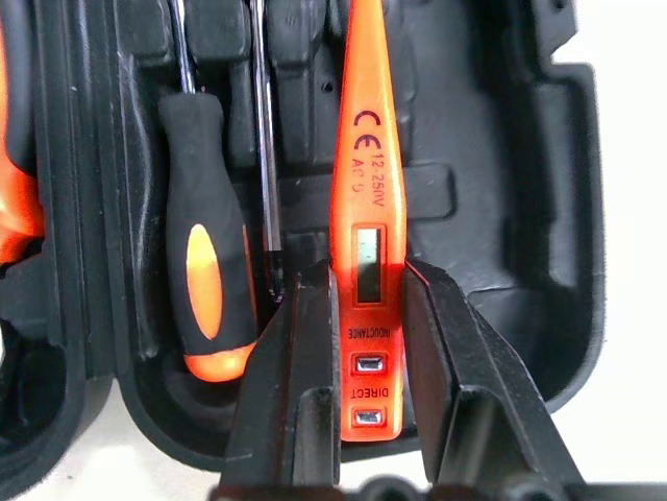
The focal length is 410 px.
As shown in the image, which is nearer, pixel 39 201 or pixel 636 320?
pixel 39 201

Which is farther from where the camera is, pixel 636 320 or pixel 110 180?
pixel 636 320

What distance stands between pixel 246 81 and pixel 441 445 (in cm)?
11.0

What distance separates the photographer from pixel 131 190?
4.40 inches

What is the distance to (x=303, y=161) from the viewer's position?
125 mm

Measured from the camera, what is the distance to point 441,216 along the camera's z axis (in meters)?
0.136

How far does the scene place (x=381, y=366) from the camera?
97mm

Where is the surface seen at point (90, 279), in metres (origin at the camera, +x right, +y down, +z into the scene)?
(-0.063, 0.007, 0.108)

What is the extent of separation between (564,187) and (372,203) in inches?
2.88

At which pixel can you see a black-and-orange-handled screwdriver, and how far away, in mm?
(207, 282), 113 mm

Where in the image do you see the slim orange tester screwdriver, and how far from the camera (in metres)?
[363,187], 0.090 metres

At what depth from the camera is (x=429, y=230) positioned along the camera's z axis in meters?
0.135

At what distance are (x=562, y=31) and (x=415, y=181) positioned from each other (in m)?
0.063

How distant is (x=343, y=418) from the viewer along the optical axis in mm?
100

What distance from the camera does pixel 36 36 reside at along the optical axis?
11.2 centimetres

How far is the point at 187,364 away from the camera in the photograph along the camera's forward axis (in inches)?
4.68

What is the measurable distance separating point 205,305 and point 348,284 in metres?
0.044

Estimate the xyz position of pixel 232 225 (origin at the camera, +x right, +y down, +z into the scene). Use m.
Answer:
(-0.028, -0.008, 0.116)
